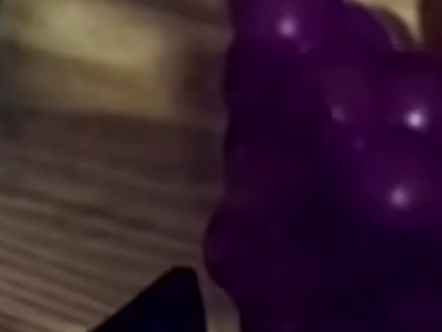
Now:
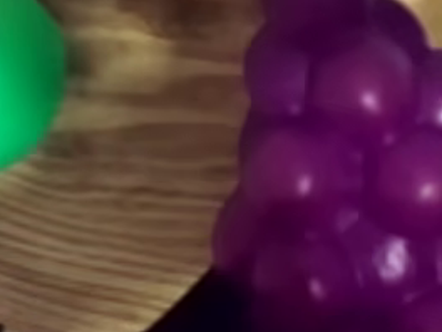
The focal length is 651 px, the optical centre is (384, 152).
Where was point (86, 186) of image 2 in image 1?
[12, 189]
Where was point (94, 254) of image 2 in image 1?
[19, 281]
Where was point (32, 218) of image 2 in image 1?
out of view
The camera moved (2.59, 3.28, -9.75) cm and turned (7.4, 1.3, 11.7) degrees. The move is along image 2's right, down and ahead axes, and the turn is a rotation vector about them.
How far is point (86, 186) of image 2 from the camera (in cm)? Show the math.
In image 1: (12, 189)
Lens distortion: too large to triangulate
Depth ≈ 23.5 cm
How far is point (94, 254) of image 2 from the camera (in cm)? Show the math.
In image 1: (19, 281)
Lens distortion: too large to triangulate
Depth ≈ 24.2 cm
